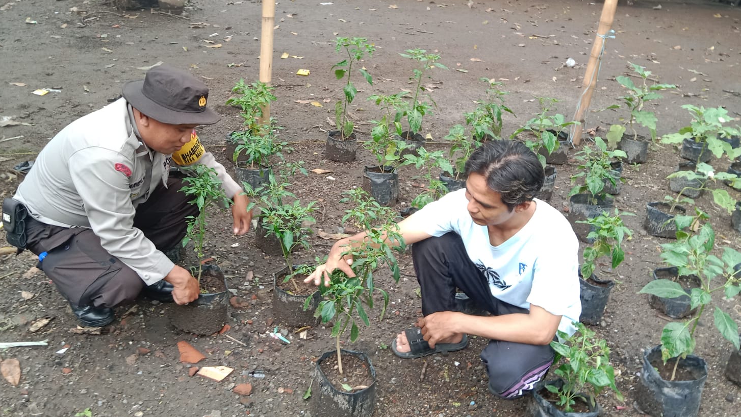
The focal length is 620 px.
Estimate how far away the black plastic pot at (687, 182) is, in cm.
476.6
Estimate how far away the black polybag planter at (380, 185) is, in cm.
419.5
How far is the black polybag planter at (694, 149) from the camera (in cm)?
513.3
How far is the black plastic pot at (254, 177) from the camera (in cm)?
407.0
